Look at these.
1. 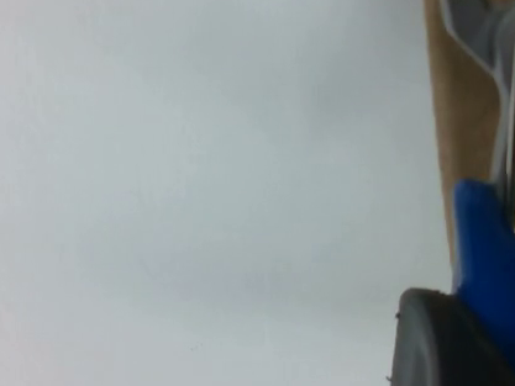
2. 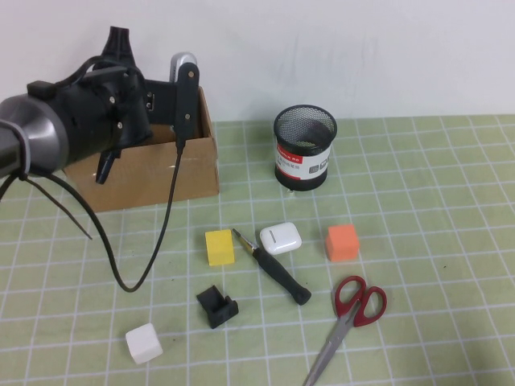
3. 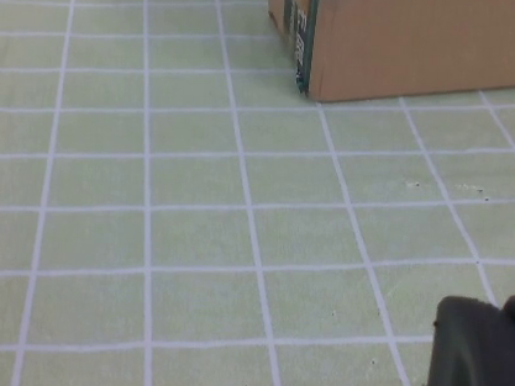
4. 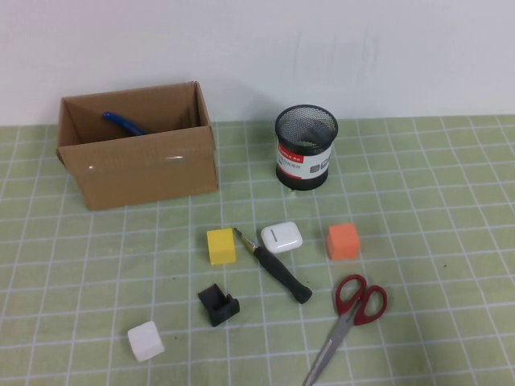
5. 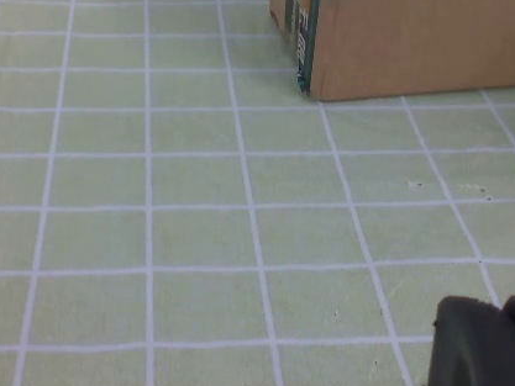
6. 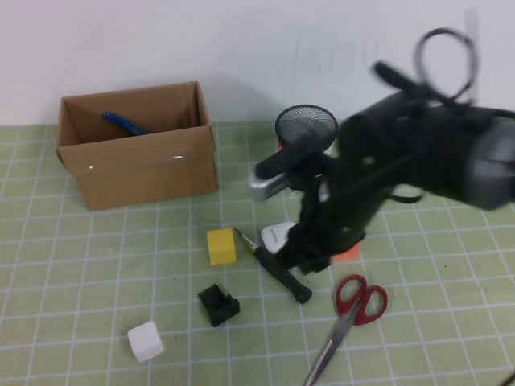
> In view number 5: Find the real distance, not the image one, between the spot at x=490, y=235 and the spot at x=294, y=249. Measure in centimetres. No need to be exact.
9
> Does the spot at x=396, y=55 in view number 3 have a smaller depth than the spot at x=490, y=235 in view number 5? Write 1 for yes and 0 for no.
0
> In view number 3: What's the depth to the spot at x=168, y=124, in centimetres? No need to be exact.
40
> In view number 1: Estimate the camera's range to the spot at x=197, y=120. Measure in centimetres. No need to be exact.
26
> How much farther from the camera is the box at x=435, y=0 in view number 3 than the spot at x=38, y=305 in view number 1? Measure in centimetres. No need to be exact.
11
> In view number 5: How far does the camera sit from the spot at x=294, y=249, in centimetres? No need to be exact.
34
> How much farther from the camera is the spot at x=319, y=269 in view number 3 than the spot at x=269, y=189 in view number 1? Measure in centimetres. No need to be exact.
5
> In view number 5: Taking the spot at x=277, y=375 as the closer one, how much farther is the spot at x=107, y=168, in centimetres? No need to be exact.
8
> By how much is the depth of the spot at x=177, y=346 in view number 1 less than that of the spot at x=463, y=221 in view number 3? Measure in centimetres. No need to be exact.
6
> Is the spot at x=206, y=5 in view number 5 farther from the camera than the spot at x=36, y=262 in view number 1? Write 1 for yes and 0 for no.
1
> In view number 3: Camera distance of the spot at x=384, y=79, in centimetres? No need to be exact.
42
